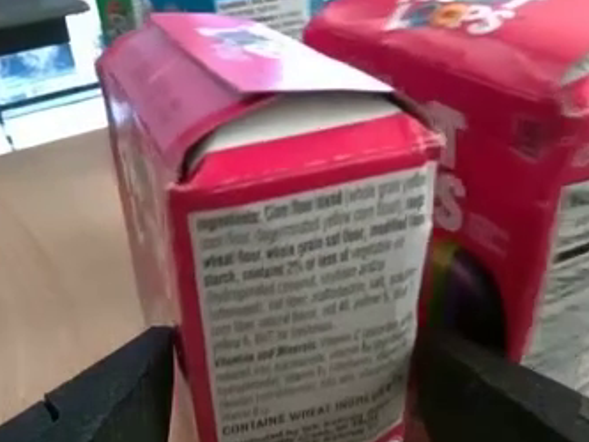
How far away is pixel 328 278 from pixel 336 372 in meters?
0.019

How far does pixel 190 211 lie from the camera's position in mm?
69

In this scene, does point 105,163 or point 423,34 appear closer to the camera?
point 423,34

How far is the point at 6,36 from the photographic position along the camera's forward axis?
0.941m

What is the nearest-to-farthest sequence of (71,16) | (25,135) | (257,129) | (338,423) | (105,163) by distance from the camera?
1. (257,129)
2. (338,423)
3. (105,163)
4. (71,16)
5. (25,135)

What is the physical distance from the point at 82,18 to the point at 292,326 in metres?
1.053

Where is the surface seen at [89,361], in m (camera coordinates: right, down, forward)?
(-0.080, 0.055, 0.215)

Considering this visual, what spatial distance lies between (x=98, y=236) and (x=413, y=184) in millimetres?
248

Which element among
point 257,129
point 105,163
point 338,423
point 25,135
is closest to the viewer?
point 257,129

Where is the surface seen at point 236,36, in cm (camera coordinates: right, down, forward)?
(-1.1, -3.4, 10.6)

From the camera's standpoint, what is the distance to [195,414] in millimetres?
87

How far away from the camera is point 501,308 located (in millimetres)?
112

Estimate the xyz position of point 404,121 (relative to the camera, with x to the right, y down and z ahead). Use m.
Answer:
(0.015, -0.014, 0.081)

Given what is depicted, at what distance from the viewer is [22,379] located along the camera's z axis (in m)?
0.208

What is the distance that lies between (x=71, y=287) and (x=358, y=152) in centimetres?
21.7

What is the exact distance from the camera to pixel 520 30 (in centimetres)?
10.1

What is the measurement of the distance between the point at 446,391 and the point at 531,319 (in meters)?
0.028

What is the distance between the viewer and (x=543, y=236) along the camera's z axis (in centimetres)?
10.0

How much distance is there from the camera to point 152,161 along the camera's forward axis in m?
0.077

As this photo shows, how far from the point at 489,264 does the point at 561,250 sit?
0.044 feet

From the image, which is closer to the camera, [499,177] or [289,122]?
[289,122]

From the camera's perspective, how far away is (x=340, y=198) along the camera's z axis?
0.249 ft
